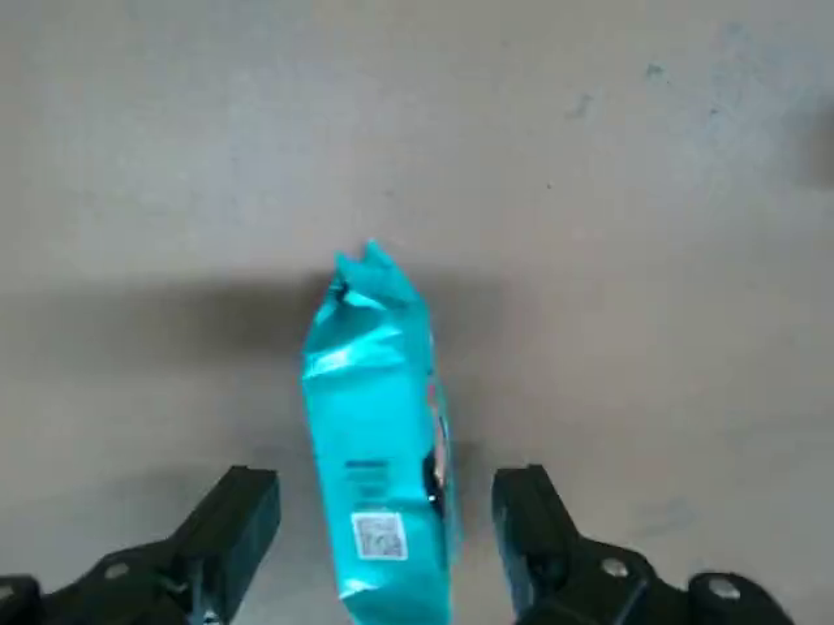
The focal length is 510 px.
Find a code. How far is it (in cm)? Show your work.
Pixel: (379, 534)
Opposite edges: (355, 536), (405, 536)
Span in pixels = 405 − 355 = 50 px
True span ≈ 1.5 cm
Distance from the camera = focal length × true span ÷ span in pixels = 510 × 1.5 ÷ 50 = 15.3 cm
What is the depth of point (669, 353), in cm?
21.2
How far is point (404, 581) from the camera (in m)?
0.149
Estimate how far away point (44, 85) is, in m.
0.145
